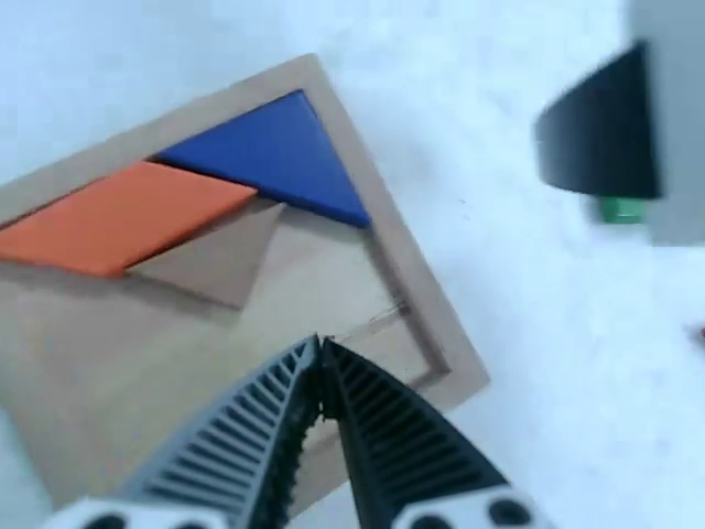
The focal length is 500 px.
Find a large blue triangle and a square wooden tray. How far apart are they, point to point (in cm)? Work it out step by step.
Large blue triangle: at (274, 153), depth ≈ 15.1 cm
Square wooden tray: at (402, 256), depth ≈ 15.6 cm
Difference across the image ≈ 5.0 cm
Depth difference = 15.6 - 15.1 = 0.5 cm
Total distance = √(difference across the image² + depth difference²) = √(5.0² + 0.5²) = 5.0 cm
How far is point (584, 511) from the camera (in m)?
0.163
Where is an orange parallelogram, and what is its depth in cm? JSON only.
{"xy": [121, 215], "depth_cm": 14.0}
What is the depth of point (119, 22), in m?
0.157
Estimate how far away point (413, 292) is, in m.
0.156
